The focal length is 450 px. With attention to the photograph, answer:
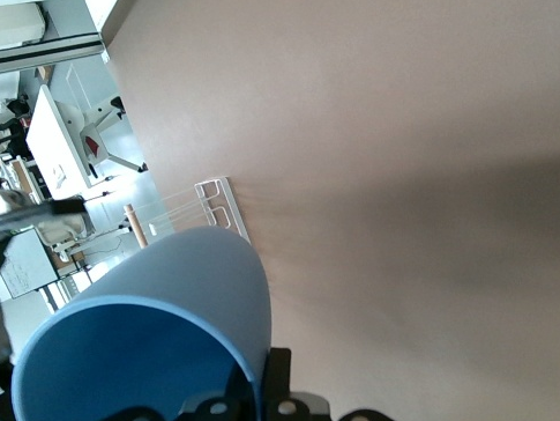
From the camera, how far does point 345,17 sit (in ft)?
1.533

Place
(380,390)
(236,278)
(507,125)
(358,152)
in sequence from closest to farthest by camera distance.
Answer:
(236,278)
(507,125)
(358,152)
(380,390)

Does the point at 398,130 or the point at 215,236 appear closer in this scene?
the point at 215,236

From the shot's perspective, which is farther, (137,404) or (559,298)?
(559,298)

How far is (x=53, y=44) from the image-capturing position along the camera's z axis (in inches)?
42.54

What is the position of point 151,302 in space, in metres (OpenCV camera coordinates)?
(-0.034, 0.024, 0.119)

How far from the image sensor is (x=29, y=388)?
0.132 m

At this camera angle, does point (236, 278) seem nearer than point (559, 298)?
Yes

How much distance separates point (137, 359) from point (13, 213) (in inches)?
6.42

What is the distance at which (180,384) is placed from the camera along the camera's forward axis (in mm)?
189

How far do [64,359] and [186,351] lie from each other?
6.4 centimetres

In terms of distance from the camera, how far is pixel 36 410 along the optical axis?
13.5cm

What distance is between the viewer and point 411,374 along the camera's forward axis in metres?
0.601

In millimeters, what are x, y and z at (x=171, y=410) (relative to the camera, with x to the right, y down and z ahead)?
(-43, 79, 178)

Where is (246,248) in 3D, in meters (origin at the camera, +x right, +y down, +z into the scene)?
(-0.014, 0.016, 0.195)

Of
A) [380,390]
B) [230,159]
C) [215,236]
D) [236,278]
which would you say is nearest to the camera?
[236,278]

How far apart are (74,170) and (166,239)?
2392 mm

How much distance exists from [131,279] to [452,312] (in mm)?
449

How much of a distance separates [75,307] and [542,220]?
0.377 metres

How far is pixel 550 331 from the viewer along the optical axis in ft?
1.330

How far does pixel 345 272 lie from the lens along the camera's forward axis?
643mm

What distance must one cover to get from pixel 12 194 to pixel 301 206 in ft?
1.403

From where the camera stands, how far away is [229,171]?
82.6cm
